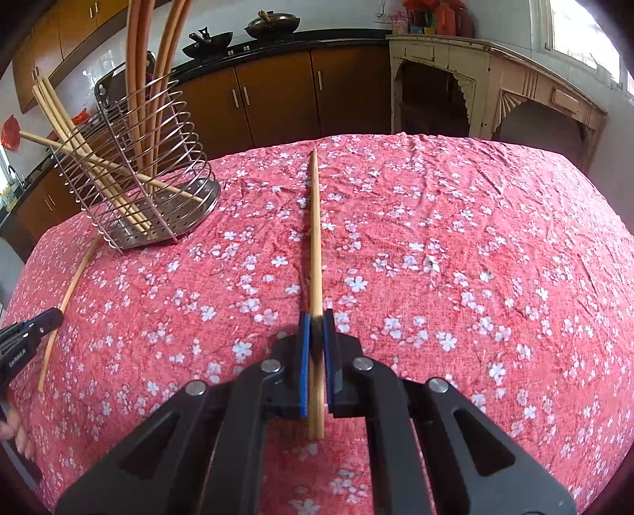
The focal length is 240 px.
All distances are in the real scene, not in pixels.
1. What's the as-the-crow-flies distance from the spot at pixel column 438, row 79 to the spot at pixel column 411, row 275?
138.4 cm
2. Are the camera and the spot at pixel column 411, row 275 more than 8 cm apart? True or false?
True
3. Which object lies further away from the lens, the spot at pixel column 142, row 264 or the spot at pixel column 434, row 265?
The spot at pixel column 142, row 264
4. What's the z-distance of the spot at pixel column 233, row 393 from the camera?
6.3 cm
